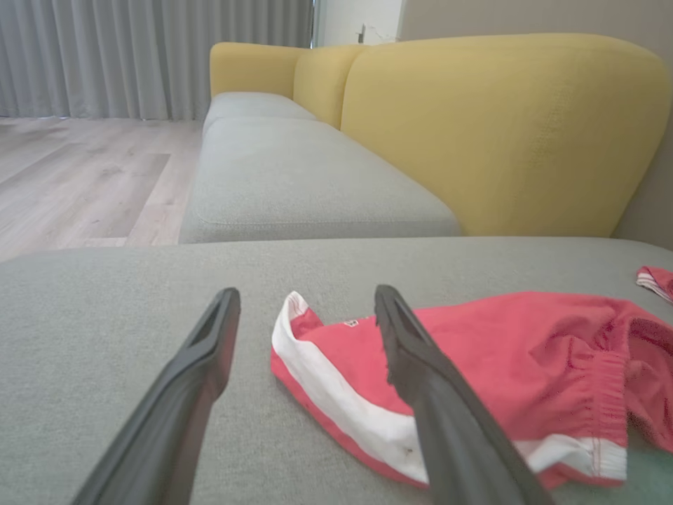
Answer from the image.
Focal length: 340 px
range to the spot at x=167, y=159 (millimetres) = 2063
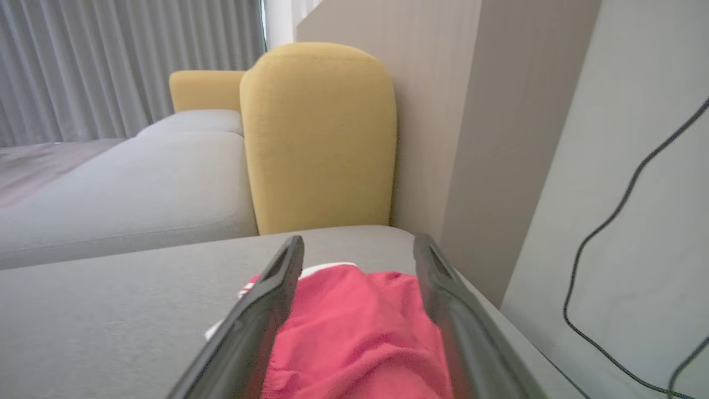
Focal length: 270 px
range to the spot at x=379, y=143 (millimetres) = 566
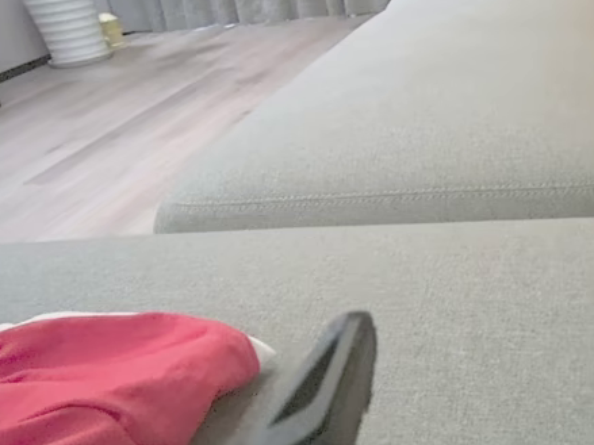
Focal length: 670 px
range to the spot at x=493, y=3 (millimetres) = 1331
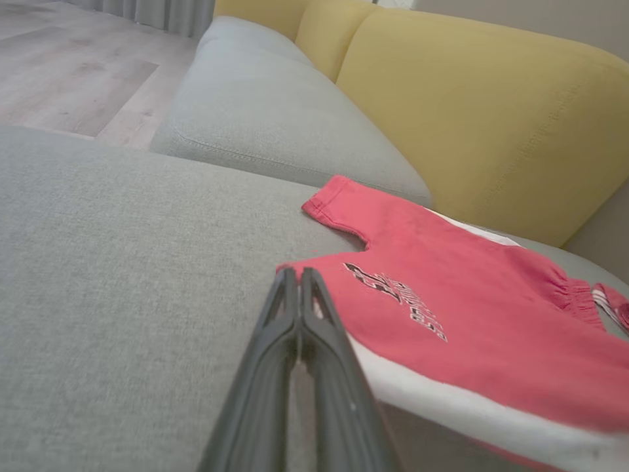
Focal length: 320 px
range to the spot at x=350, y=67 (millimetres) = 1367
